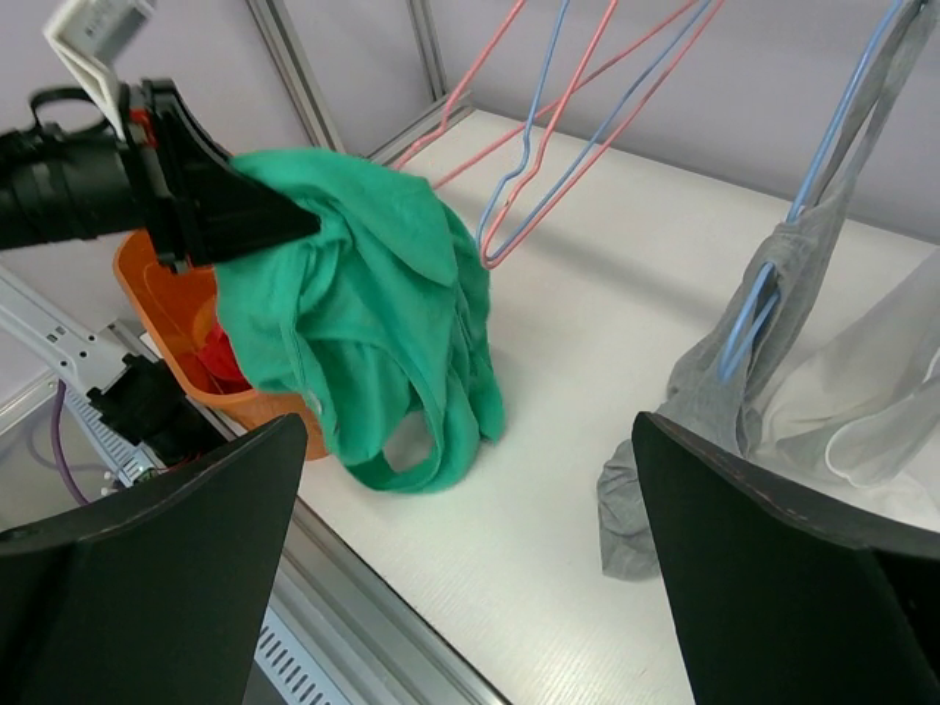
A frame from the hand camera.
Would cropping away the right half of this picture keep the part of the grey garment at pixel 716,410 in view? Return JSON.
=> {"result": "no"}
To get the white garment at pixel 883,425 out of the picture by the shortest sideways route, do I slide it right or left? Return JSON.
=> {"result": "right"}
